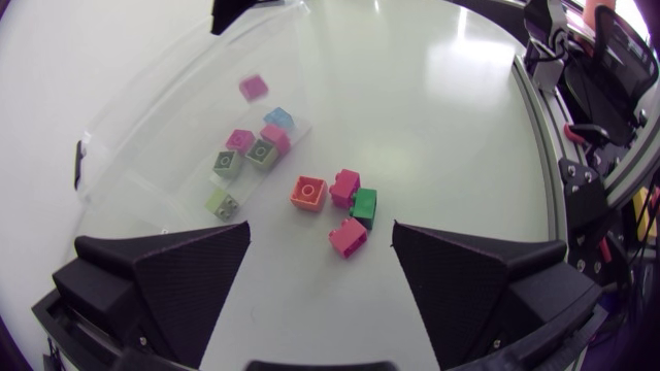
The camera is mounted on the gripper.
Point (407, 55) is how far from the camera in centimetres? The camera is 40.7 cm from point (407, 55).
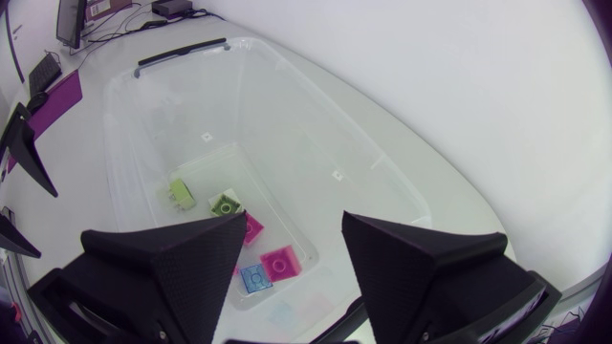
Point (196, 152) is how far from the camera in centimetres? The camera is 31.2 cm from point (196, 152).
